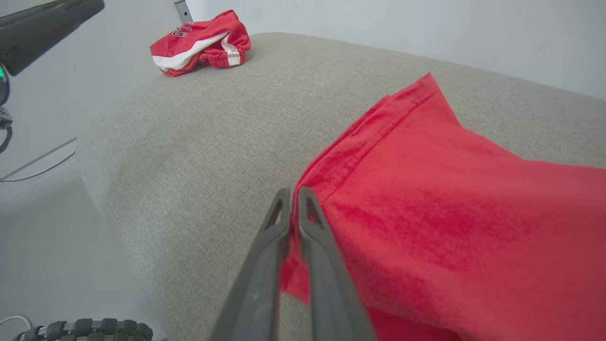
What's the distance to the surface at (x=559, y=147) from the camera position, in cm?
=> approximately 18.6 centimeters
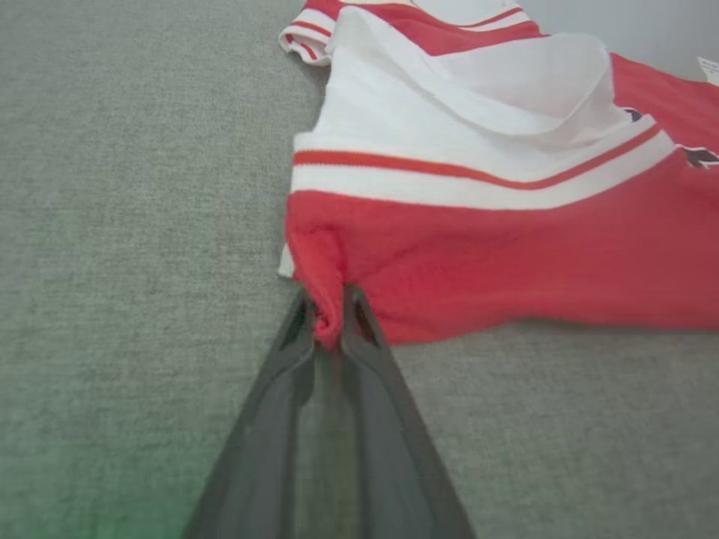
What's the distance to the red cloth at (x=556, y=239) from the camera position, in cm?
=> approximately 12.9 centimeters
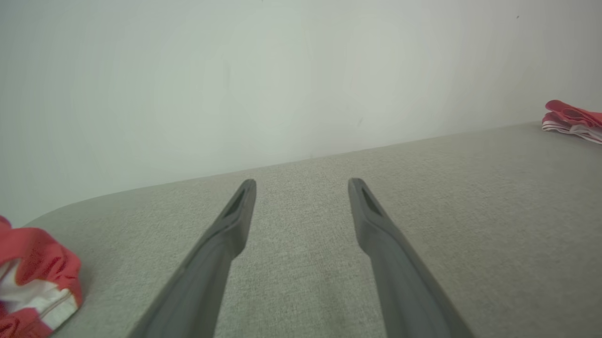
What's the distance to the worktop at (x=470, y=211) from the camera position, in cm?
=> approximately 21.1 centimeters
